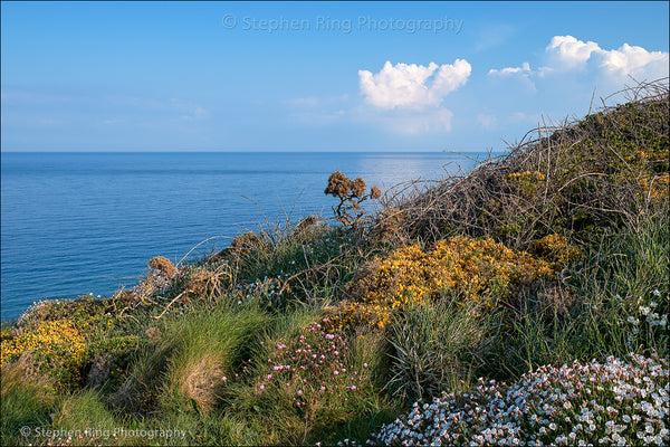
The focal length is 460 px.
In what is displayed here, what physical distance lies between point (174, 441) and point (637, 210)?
5.85 metres

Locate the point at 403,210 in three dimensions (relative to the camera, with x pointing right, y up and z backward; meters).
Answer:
(1.05, 0.20, -6.97)

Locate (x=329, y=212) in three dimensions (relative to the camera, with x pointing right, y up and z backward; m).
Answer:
(-0.11, 0.24, -10.41)

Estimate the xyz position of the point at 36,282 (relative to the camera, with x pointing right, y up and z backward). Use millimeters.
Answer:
(-12216, -2397, -18688)

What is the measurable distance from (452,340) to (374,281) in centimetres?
126

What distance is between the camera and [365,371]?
14.1 ft

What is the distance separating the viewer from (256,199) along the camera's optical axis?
3278cm

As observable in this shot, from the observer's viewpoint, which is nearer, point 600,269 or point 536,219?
point 600,269

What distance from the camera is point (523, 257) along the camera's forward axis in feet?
18.3

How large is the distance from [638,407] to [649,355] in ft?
4.76

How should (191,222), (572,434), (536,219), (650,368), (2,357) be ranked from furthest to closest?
(191,222) → (536,219) → (2,357) → (650,368) → (572,434)

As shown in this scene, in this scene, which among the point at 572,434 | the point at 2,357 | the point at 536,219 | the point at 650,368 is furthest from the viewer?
the point at 536,219

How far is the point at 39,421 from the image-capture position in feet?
12.3

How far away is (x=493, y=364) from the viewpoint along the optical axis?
4.39 meters

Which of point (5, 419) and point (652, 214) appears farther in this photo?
point (652, 214)

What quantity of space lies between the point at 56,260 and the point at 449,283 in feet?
68.2

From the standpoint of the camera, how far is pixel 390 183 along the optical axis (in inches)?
336

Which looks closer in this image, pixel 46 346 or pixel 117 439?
pixel 117 439

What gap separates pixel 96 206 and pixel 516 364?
3946 cm

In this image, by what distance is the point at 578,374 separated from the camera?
3.42 m

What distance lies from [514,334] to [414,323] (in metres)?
1.06

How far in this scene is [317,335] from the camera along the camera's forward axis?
184 inches

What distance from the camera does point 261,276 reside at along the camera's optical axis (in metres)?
7.11
